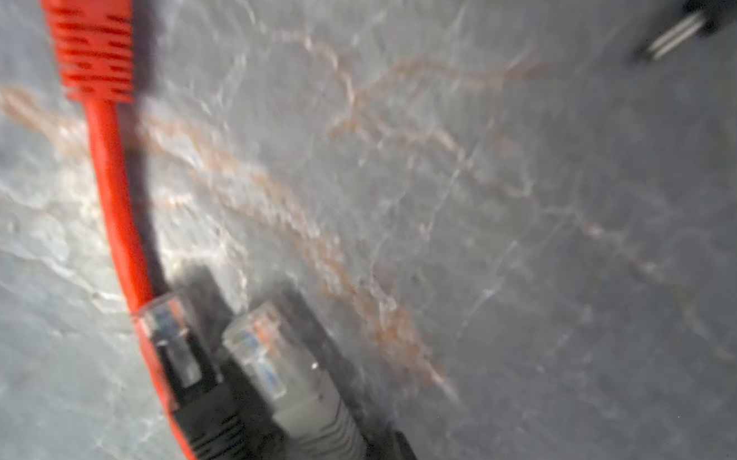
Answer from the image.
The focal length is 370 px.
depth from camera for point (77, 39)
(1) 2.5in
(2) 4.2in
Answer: 1
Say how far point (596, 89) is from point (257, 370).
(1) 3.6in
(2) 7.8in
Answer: 1
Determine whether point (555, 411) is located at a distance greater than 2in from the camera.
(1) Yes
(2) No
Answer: 1
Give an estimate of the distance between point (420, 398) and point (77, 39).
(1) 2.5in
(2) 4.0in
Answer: 2
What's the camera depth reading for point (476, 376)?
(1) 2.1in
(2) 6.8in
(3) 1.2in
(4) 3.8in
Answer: 4
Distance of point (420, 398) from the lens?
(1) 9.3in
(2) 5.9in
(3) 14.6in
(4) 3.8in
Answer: 4
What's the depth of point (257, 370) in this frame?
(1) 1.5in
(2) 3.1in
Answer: 2
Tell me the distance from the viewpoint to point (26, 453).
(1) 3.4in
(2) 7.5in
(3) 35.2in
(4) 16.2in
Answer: 1
